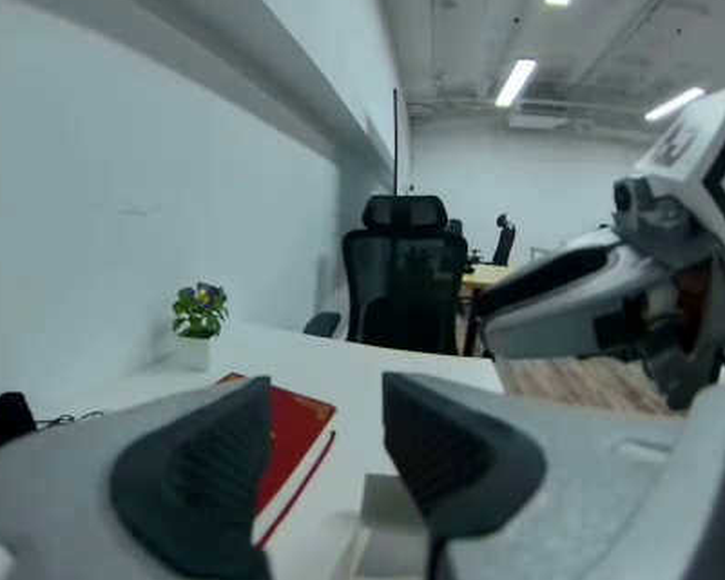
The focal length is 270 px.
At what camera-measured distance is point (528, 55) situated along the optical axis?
7.606ft

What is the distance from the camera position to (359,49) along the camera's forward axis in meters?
0.965

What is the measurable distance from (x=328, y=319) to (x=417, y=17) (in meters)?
2.736

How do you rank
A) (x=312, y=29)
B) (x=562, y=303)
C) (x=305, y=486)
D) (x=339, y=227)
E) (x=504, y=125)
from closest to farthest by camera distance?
(x=562, y=303) < (x=305, y=486) < (x=312, y=29) < (x=339, y=227) < (x=504, y=125)

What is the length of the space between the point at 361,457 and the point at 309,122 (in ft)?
3.322

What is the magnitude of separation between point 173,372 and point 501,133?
16.177 feet

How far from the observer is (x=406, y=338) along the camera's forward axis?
109.4 cm

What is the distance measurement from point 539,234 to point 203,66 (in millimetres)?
4600

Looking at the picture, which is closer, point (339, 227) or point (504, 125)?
point (339, 227)

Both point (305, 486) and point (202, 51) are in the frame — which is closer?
point (305, 486)

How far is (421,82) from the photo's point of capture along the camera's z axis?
9.470 ft

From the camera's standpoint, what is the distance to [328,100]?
0.785m

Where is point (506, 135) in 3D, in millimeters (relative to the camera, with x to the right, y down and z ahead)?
(2361, -2329, 3742)

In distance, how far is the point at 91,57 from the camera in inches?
7.05

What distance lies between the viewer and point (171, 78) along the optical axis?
12.71 inches

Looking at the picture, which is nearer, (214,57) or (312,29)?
(214,57)

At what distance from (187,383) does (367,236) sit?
84.9 cm

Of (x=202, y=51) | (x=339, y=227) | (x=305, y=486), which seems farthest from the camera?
(x=339, y=227)

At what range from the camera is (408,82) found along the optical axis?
2892 mm

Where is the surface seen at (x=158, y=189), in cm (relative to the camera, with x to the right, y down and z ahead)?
(-34.9, -16.7, 36.8)

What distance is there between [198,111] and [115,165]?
0.728 ft

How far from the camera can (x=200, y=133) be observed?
0.425 metres

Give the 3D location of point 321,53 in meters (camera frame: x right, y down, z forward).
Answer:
(-0.091, -0.655, 0.586)
